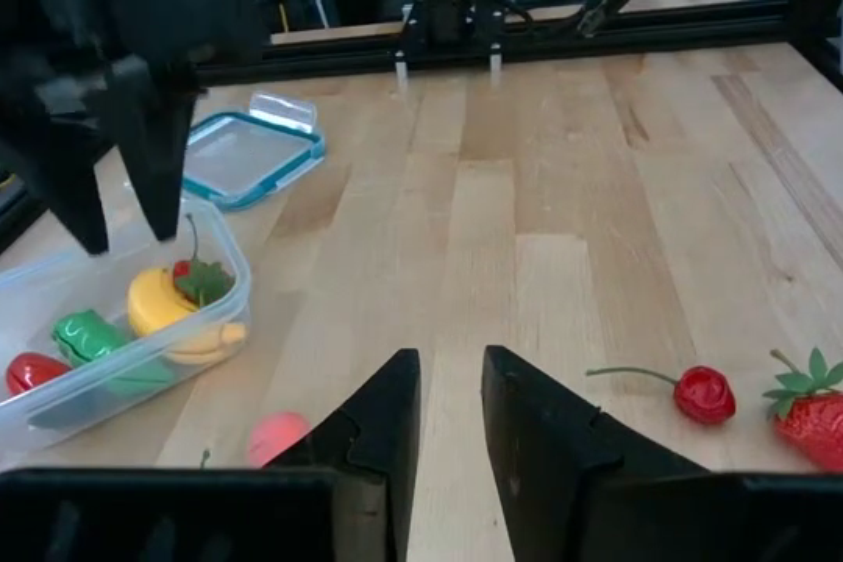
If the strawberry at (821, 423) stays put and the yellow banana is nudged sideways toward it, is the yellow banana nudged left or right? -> right
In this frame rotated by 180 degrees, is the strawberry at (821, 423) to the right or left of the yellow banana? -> left
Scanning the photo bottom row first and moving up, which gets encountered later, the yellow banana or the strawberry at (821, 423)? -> the yellow banana
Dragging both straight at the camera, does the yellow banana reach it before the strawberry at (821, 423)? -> no
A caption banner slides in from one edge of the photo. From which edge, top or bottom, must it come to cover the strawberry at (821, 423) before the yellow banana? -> bottom
